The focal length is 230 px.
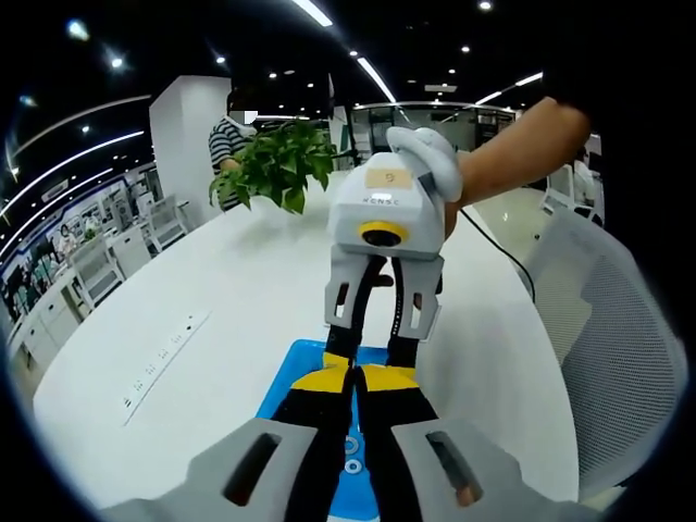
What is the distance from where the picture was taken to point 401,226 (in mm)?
119

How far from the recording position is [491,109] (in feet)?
13.437

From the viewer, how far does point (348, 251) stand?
0.578 ft

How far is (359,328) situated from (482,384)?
17.4cm

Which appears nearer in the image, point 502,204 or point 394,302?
point 394,302

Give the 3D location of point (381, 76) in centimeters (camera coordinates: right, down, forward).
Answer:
(60.9, -400.7, 372.9)

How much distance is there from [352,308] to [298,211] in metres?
0.507

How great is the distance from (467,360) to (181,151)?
3.443 m

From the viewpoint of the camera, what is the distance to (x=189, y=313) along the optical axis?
1.226ft

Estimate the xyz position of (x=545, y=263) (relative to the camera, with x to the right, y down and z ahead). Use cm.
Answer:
(35.3, 0.2, 31.3)

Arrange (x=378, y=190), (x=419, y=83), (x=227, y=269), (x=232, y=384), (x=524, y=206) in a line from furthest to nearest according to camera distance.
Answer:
(x=419, y=83) → (x=524, y=206) → (x=227, y=269) → (x=232, y=384) → (x=378, y=190)

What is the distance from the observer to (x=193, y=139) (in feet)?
7.182

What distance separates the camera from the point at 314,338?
0.309m

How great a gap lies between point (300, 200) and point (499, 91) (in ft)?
20.576

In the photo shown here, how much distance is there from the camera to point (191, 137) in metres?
2.164

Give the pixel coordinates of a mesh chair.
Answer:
(608, 359)

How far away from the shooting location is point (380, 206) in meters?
0.114

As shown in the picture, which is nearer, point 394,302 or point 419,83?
point 394,302
